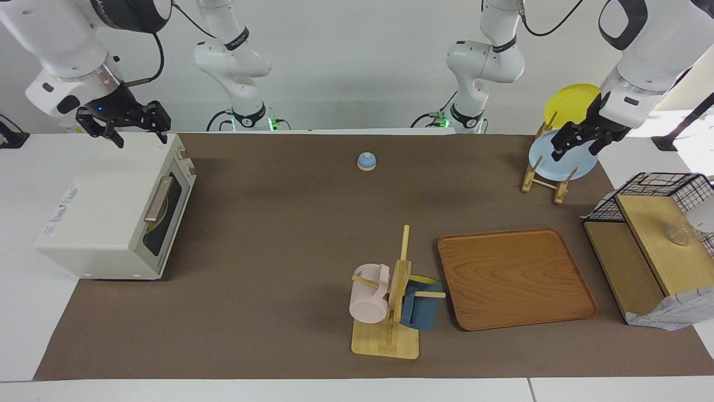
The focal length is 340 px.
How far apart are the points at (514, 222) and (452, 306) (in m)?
0.34
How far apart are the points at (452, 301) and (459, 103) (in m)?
0.74
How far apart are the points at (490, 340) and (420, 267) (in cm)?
24.4
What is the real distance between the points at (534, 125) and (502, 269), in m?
1.44
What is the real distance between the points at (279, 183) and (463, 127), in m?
0.73
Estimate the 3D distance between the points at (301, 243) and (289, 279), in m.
0.11
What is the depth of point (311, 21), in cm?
152.7
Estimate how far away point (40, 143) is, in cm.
118.6
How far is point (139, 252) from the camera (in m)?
0.80
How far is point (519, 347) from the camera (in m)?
0.83
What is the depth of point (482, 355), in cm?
81.4
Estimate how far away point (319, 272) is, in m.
0.93
